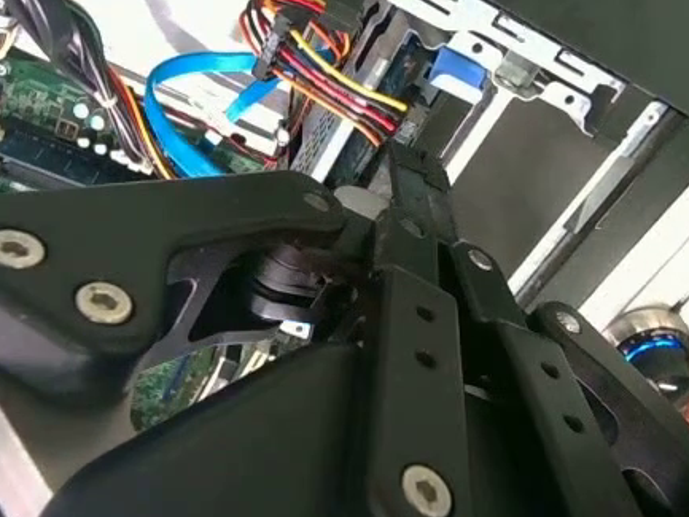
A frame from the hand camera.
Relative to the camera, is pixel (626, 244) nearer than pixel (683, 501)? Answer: No.
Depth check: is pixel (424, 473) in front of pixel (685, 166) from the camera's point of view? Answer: Yes.
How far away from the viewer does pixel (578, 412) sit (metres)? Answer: 0.088 metres.
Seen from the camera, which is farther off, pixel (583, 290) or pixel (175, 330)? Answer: Pixel (583, 290).
